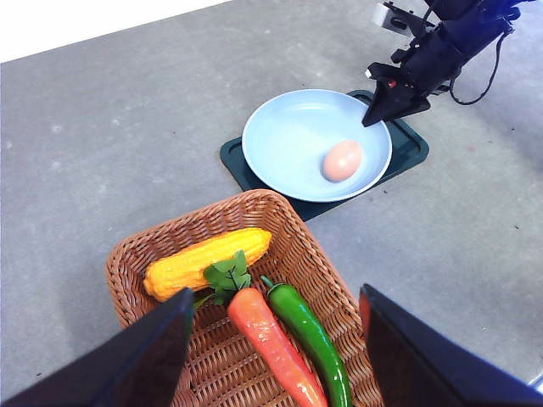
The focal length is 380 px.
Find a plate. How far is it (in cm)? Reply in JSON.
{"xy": [291, 131], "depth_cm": 58.2}
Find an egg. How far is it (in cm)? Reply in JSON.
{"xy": [342, 161], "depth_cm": 52.0}
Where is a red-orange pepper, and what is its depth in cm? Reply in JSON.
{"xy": [249, 313], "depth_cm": 36.9}
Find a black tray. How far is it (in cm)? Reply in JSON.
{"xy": [410, 147], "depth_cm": 57.6}
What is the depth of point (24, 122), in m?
0.574
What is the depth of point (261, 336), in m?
0.364
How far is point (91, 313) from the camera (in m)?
0.412
